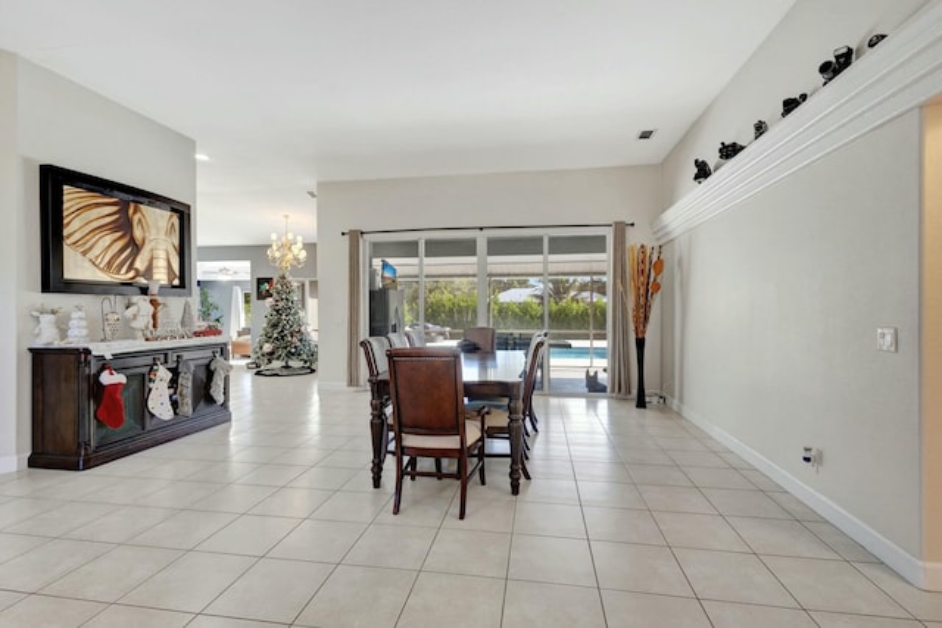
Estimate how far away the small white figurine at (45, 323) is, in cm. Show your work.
Opposite edges: (42, 306), (41, 345)
Real size ≈ 30.3 cm
Apparent size = √((42 − 41)² + (345 − 306)²) = 39 px
Focal length ≈ 450 px
Depth = focal length × real size ÷ apparent size = 450 × 30.3 ÷ 39 = 349.6 cm
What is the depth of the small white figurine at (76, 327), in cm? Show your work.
Opposite edges: (79, 305), (71, 344)
Real size ≈ 31.8 cm
Apparent size = √((79 − 71)² + (344 − 305)²) = 40 px
Depth = focal length × real size ÷ apparent size = 450 × 31.8 ÷ 40 = 357.8 cm
